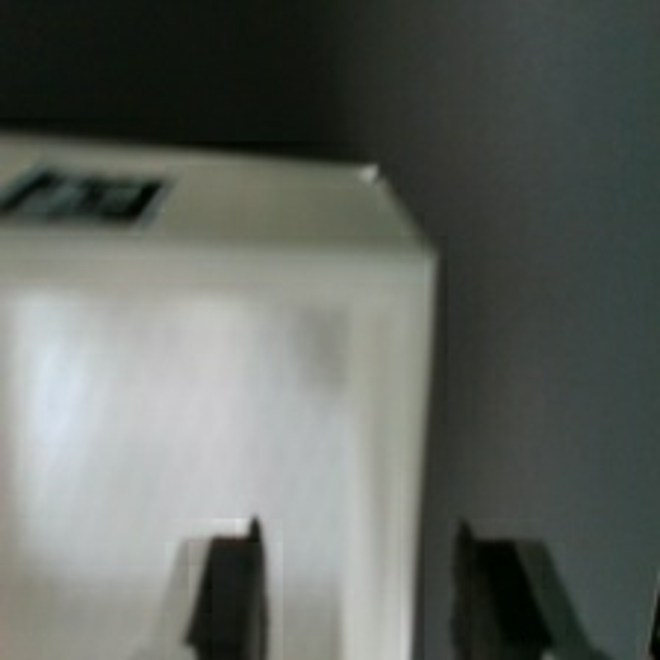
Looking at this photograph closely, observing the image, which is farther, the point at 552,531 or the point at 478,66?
the point at 552,531

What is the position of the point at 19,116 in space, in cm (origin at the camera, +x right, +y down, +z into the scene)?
(-6.6, -2.5, 9.8)

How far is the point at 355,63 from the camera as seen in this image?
0.103 metres

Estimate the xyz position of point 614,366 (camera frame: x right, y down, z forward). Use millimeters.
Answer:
(76, 6, 127)

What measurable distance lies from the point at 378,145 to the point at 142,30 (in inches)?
2.06

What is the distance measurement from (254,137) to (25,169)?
0.146ft

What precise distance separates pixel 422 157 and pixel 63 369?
0.286 ft

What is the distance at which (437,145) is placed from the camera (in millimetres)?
109

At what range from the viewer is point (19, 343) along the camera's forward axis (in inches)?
4.11

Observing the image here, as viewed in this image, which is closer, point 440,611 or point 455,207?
point 455,207

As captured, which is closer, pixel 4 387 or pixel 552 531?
pixel 4 387

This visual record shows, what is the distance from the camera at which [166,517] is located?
11.6 cm

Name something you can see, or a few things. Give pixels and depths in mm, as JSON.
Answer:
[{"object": "drawer tray", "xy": [207, 355], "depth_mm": 110}]

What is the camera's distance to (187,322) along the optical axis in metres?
0.108

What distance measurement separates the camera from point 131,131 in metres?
0.101

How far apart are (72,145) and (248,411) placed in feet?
0.165

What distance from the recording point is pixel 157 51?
98 millimetres

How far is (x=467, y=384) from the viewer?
0.402 ft
